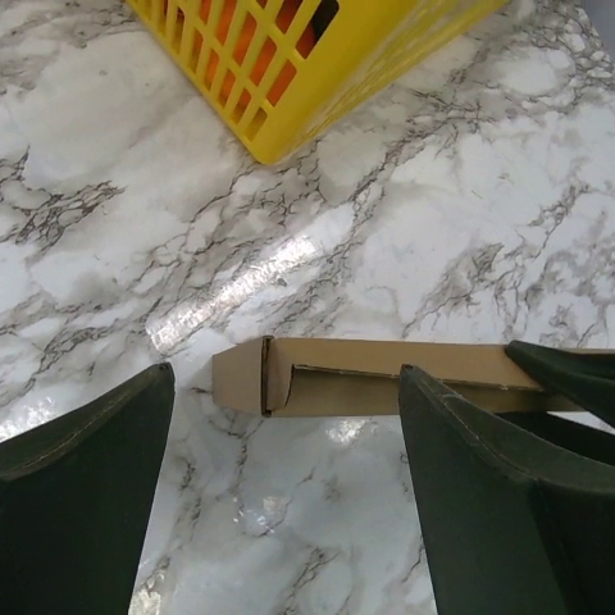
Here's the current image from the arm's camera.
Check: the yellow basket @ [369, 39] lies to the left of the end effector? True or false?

False.

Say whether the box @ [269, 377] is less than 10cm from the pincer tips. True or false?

True.

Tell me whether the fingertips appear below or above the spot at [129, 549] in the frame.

Above.

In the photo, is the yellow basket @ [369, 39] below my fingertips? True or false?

False.

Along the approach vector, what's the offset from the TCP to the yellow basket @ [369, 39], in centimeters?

13.9cm.

